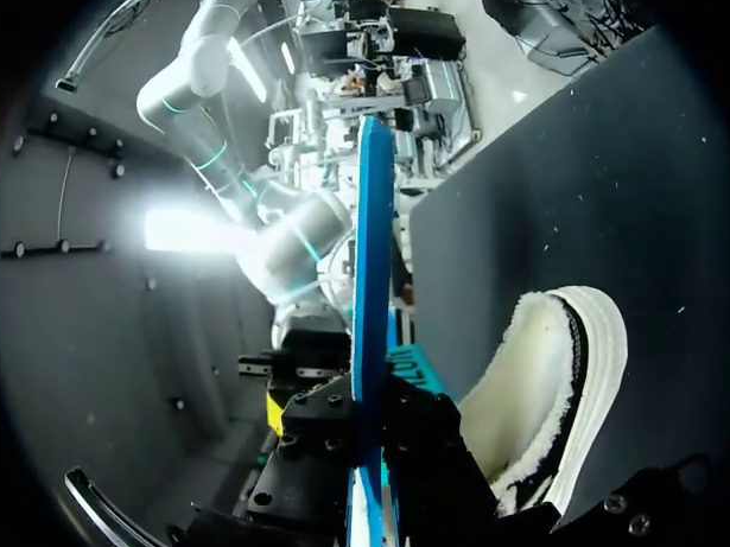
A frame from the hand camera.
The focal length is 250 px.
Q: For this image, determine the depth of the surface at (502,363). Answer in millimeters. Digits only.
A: 141
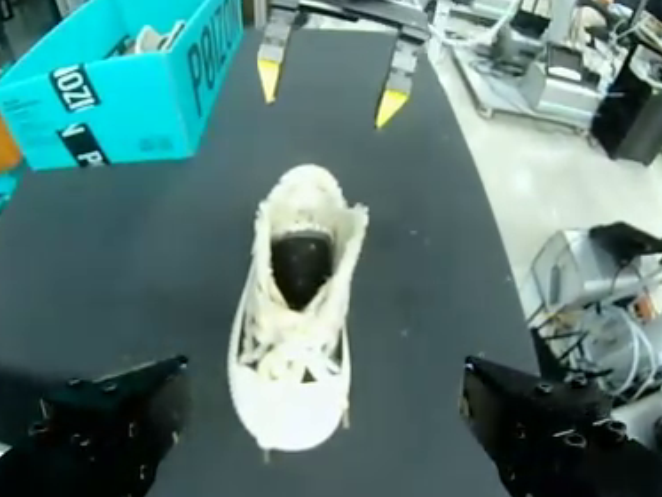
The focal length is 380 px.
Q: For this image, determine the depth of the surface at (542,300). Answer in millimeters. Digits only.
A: 1024
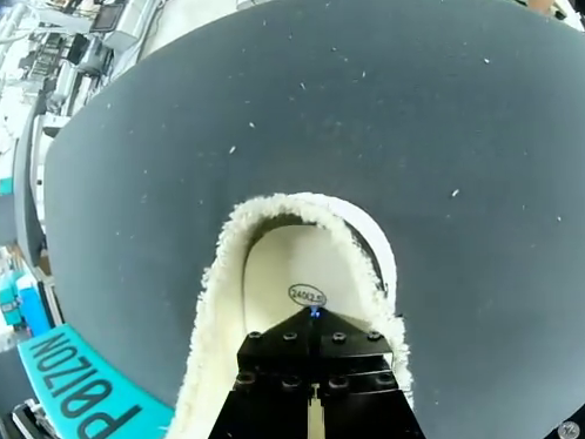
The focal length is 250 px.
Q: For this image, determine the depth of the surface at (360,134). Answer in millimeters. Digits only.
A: 109
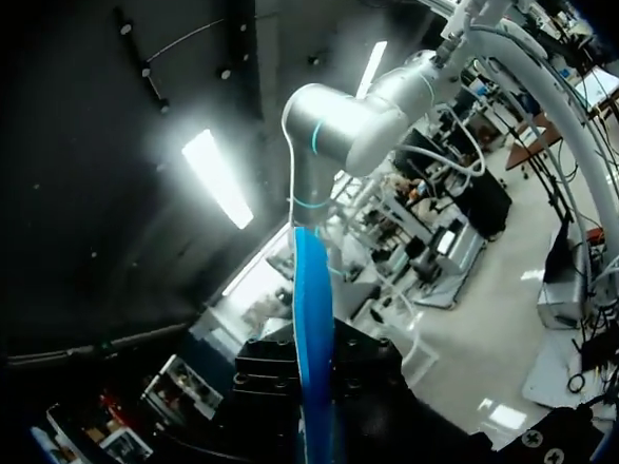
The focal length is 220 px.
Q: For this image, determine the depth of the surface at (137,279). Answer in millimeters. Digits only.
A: 2937
